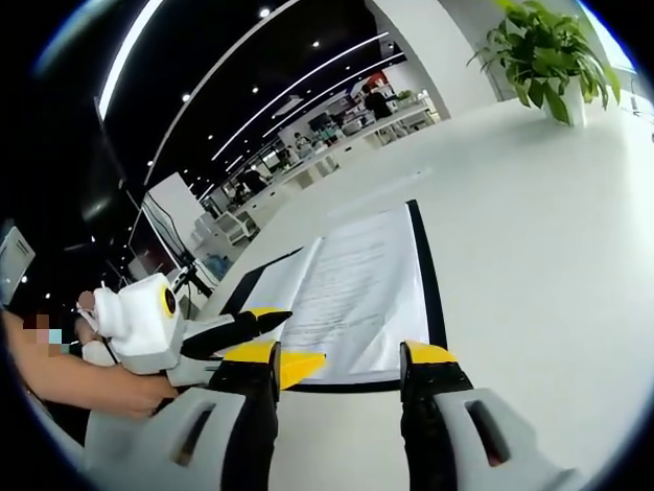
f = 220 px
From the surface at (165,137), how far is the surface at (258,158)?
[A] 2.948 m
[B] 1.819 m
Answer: A
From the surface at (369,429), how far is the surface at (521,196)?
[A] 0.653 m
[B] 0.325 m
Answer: B
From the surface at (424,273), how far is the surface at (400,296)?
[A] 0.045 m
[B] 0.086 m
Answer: A
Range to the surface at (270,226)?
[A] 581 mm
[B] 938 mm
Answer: B
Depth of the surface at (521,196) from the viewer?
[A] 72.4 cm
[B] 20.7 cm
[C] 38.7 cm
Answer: B
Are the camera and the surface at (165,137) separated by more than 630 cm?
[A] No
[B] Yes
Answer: A
